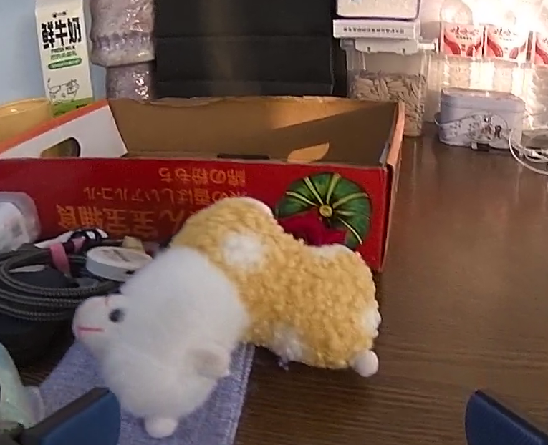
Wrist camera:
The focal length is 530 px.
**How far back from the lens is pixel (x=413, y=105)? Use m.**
0.639 metres

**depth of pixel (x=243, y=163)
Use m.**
0.322 metres

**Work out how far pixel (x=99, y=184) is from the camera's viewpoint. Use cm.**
35.5 centimetres

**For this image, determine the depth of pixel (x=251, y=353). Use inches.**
10.2 inches

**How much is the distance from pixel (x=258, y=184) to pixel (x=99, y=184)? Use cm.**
11.5 centimetres

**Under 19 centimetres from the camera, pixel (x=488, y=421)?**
Yes

